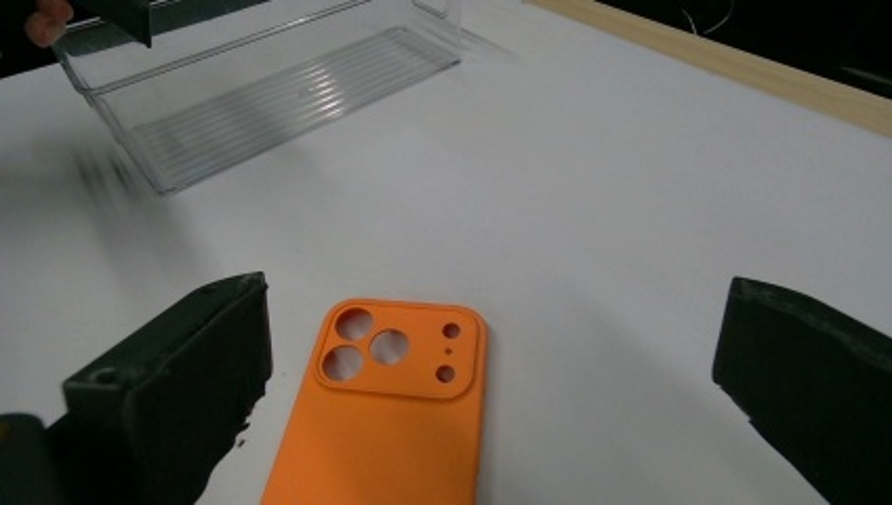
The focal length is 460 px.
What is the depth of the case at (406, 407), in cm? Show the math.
True size ≈ 7.4 cm
Edges: (297, 400), (482, 412)
Apparent size = √((482 − 297)² + (412 − 400)²) = 185 px
Distance = focal length × true size / apparent size = 460 × 7.4 / 185 = 18.4 cm
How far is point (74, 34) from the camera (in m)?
0.262
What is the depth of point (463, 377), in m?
0.183
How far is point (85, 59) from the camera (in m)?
0.254
